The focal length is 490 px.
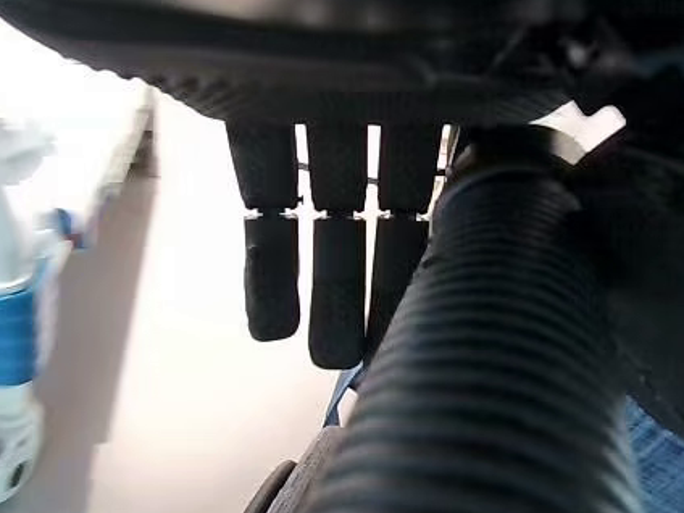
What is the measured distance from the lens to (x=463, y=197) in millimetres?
72

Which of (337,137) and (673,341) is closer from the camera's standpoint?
(673,341)

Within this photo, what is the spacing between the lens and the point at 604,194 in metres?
0.06

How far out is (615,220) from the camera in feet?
0.20

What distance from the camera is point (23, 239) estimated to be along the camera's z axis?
0.44 metres

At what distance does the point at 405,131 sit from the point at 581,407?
0.06m

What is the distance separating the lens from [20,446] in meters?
0.67

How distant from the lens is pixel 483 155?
0.08 m

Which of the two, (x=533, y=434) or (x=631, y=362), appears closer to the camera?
(x=533, y=434)

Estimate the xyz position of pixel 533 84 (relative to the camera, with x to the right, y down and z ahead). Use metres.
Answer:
(0.023, -0.020, 0.058)

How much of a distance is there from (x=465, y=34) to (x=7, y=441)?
0.78 m

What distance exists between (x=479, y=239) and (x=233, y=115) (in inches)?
1.69

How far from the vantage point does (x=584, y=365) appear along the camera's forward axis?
0.140ft

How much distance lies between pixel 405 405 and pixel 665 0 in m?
0.05

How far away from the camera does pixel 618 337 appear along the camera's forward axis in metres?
0.07

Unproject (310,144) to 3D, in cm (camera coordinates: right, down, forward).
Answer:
(-0.6, -2.1, 9.4)

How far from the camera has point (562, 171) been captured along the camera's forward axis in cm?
7.4

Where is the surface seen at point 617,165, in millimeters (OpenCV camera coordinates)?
(35, -12, 60)

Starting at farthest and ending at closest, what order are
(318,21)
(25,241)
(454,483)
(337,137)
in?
(25,241) → (337,137) → (318,21) → (454,483)

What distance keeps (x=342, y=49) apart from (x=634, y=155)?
0.122ft

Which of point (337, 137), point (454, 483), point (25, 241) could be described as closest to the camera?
point (454, 483)

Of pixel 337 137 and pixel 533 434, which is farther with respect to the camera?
pixel 337 137

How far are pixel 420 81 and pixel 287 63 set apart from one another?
15 millimetres
